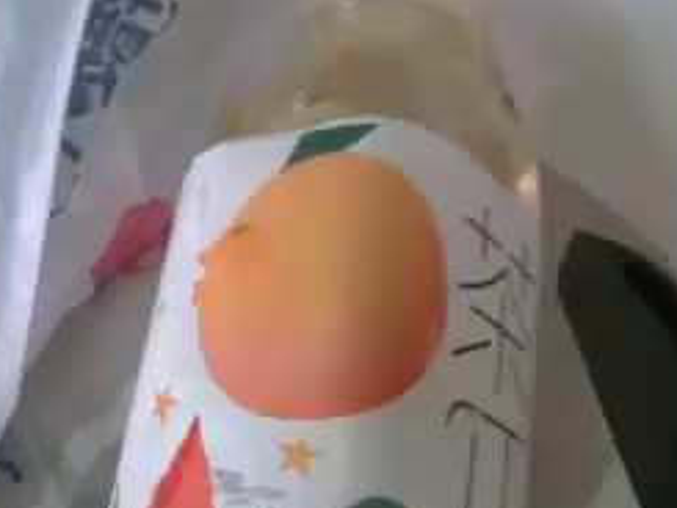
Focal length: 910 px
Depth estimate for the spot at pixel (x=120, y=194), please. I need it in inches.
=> 7.4 inches.
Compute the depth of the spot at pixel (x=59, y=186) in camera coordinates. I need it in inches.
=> 6.8 inches.
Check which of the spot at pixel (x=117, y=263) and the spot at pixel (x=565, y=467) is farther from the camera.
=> The spot at pixel (x=117, y=263).
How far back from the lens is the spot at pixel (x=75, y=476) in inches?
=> 6.9 inches.
